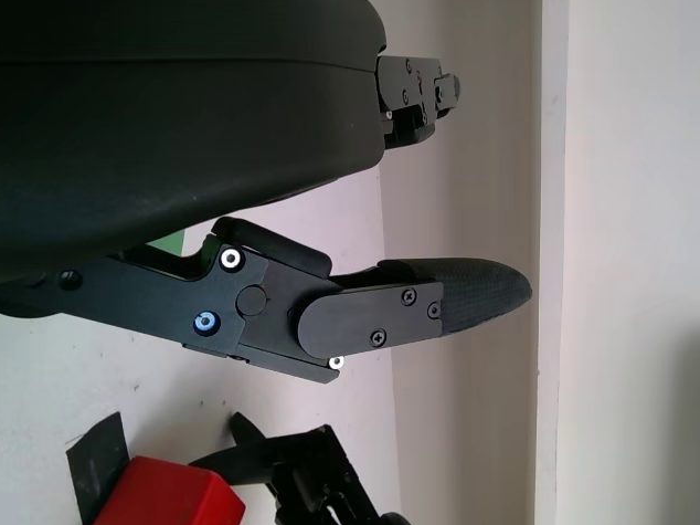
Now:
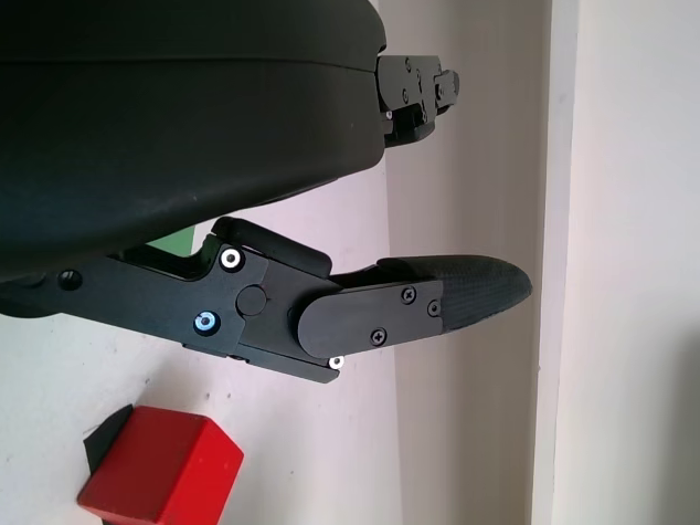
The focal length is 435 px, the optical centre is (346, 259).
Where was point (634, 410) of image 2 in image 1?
[634, 413]
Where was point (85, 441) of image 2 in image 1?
[68, 453]
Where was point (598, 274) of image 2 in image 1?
[595, 276]
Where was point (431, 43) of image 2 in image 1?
[422, 47]
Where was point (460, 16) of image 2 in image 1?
[451, 19]
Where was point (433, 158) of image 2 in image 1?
[426, 162]
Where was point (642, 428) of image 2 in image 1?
[642, 431]
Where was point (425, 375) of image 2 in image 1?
[422, 382]
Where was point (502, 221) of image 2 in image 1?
[498, 224]
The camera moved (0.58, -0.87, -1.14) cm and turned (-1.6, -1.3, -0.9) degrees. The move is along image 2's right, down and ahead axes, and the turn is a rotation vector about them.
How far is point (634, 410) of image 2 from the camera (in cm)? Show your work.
Match in image 1: (634, 413)
Lens distortion: small
Without the rotation = (634, 413) rotated by (1.6, 1.3, 0.9) degrees = (643, 406)
Shift in x = 643 - 634 = 9 px, too small to triangulate
Estimated depth: about 64.8 cm
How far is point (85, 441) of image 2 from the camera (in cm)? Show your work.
Match in image 1: (68, 453)
Lens distortion: small
Without the rotation = (68, 453) rotated by (1.6, 1.3, 0.9) degrees = (82, 432)
Shift in y = 432 - 441 = -9 px, too small to triangulate
Estimated depth: about 19.3 cm
